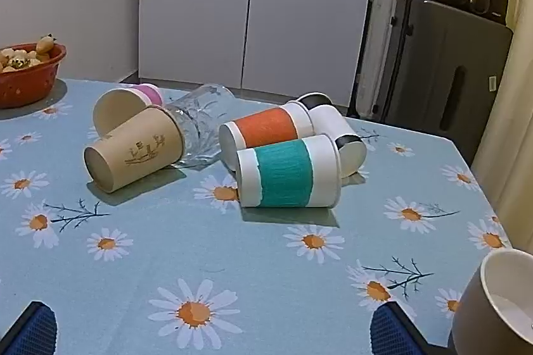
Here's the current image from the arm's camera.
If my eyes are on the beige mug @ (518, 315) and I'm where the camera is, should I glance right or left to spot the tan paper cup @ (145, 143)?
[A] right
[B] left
B
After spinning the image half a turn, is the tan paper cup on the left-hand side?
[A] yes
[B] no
B
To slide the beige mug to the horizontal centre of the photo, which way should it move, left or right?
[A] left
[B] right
A
